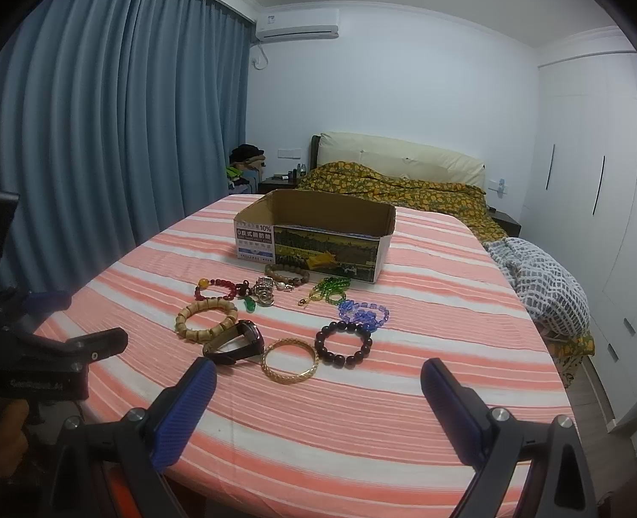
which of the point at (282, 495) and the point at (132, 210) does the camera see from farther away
the point at (132, 210)
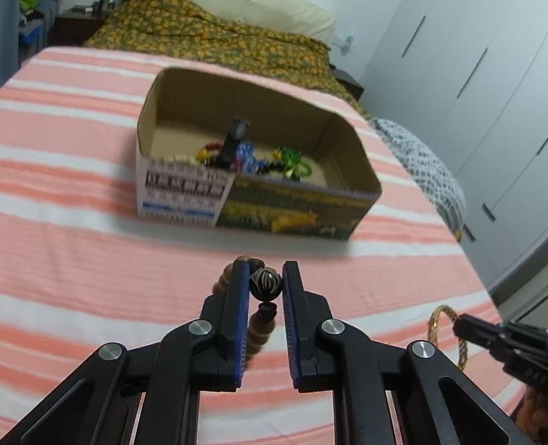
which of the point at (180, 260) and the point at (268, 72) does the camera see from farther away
the point at (268, 72)
